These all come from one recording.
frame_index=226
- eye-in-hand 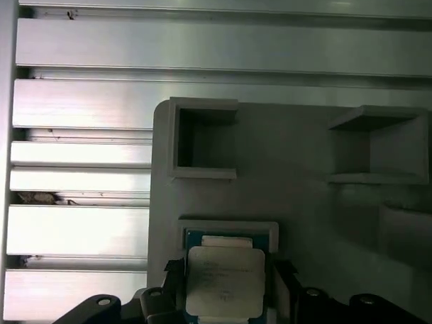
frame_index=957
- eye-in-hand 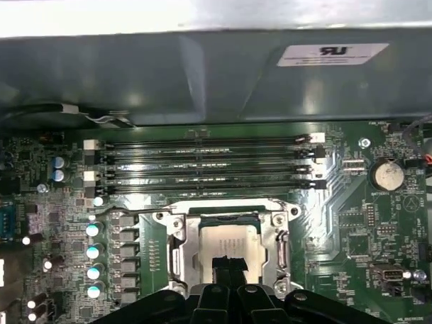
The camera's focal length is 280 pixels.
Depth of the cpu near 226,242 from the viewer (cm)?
19.0
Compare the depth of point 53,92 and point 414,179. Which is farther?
point 414,179
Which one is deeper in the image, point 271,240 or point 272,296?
point 271,240
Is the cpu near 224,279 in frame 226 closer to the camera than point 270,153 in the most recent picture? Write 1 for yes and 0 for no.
1
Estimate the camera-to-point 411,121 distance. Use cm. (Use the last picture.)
20.0
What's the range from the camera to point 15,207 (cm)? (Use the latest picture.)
19.7
